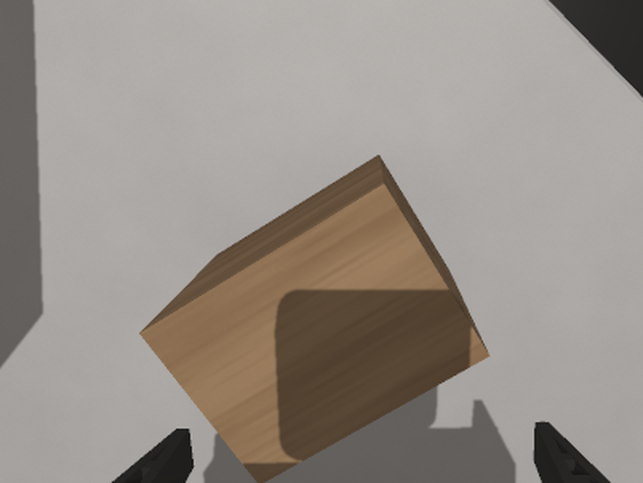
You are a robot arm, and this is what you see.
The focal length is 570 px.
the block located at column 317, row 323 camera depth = 14.0 centimeters
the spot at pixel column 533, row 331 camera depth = 21.2 centimeters
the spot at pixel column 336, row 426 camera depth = 14.6 centimeters
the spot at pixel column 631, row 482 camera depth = 22.4 centimeters
